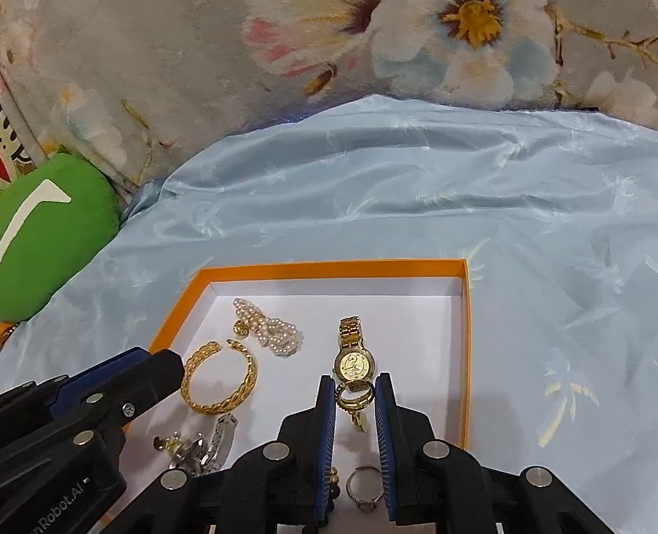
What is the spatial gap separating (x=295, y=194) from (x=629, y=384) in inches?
13.19

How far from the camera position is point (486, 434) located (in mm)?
138

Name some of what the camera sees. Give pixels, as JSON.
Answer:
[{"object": "gold charm earring", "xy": [354, 398]}]

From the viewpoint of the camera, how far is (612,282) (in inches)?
6.64

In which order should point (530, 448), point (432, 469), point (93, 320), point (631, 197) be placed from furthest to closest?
point (93, 320) → point (631, 197) → point (530, 448) → point (432, 469)

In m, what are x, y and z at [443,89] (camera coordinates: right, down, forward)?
(0.131, -0.217, 0.344)

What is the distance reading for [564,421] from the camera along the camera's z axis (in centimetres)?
12.6

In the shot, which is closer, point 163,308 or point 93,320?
point 163,308

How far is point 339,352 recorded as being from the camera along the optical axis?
0.185 m

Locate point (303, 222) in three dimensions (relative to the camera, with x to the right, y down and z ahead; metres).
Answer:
(-0.026, -0.045, 0.339)

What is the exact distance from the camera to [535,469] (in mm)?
57

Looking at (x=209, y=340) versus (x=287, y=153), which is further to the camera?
(x=287, y=153)

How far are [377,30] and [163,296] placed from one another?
14.45 inches

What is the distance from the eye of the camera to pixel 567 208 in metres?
0.232

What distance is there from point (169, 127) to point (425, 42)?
37.2cm

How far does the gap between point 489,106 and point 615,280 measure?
0.271 metres

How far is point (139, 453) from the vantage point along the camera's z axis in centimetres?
17.8

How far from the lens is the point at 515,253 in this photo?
224 mm
